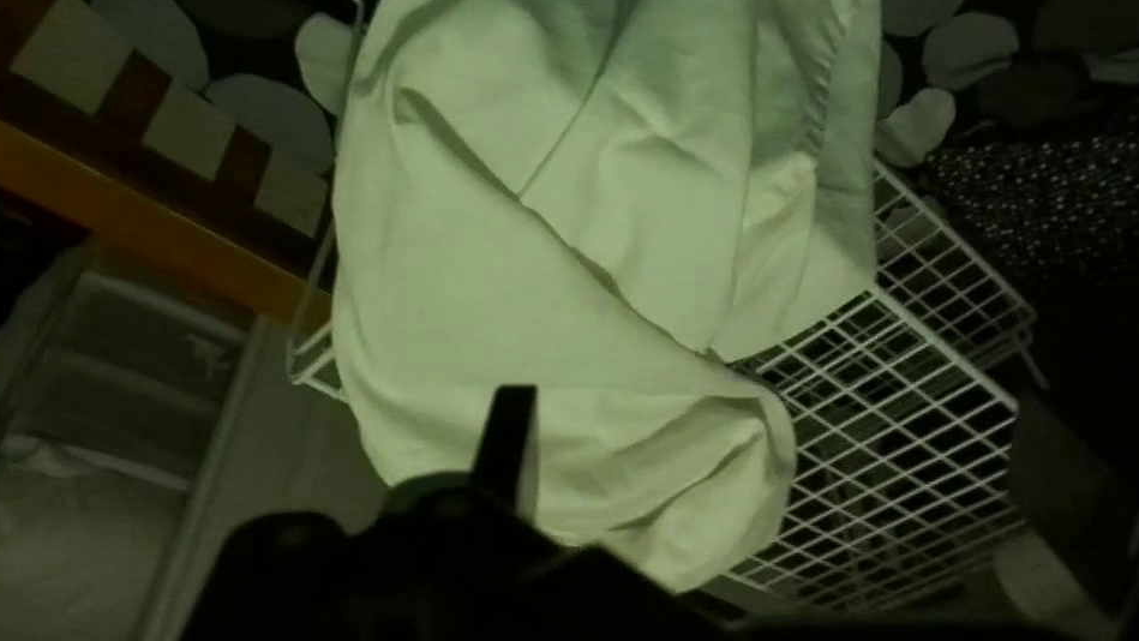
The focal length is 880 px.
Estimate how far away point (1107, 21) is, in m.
0.700
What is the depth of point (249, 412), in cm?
161.2
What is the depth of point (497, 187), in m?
0.339
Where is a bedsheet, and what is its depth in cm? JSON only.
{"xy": [576, 207], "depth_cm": 36.1}
